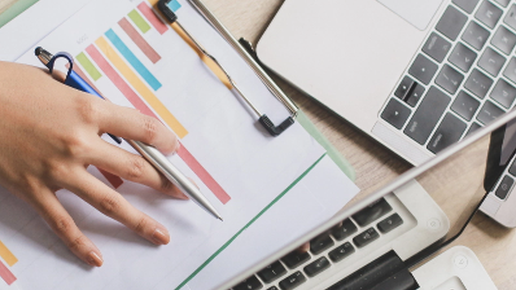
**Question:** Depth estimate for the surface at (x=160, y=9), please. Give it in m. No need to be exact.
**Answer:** Somewhere near 0.49 metres.

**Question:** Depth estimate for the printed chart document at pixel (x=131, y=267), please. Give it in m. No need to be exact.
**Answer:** Somewhere near 0.47 metres.

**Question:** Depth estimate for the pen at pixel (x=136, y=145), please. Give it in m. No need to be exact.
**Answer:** Somewhere near 0.47 metres.

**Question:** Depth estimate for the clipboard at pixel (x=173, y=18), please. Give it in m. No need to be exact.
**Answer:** Somewhere near 0.49 metres.

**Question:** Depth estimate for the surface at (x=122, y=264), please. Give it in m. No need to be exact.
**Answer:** Somewhere near 0.47 metres.

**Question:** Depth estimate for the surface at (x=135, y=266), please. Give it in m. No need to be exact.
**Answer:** Somewhere near 0.47 metres.

